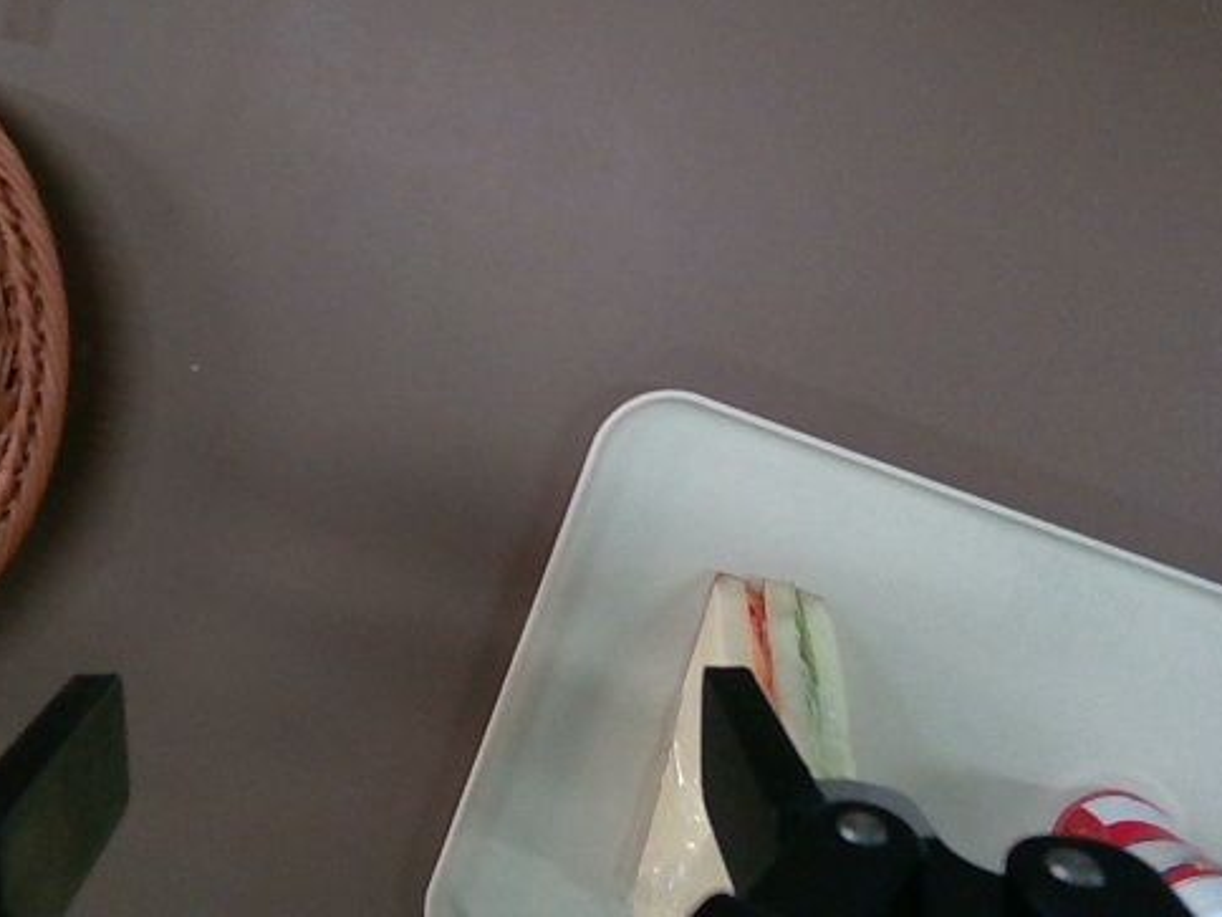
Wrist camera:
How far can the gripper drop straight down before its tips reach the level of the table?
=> about 10.0 in
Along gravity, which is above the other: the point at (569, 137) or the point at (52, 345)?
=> the point at (52, 345)
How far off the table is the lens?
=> about 16.4 in
